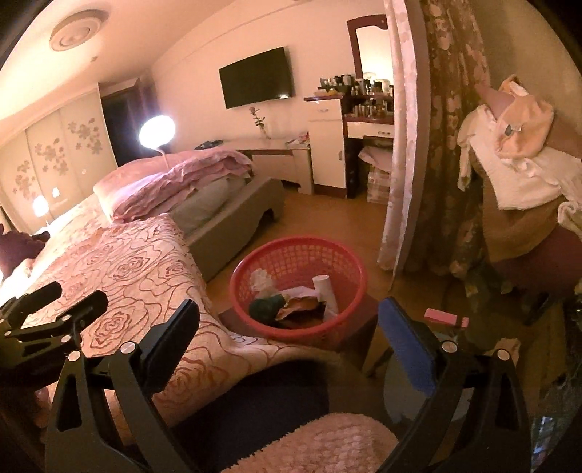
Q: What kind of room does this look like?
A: It looks like a bedroom.
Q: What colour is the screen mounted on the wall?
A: The screen is black.
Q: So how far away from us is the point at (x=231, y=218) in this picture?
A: 1.186 m
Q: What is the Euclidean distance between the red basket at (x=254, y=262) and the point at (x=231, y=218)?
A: 0.849 m
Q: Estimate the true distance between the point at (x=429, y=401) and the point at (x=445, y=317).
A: 0.334 m
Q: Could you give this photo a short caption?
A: A robot's gripper reaches into a lived-in bedroom with a bed, a wall-mounted screen and a tub of odds and ends.
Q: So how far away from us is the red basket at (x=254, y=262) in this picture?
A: 0.389 m
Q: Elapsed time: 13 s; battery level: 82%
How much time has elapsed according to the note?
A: The elapsed time is 13 s.
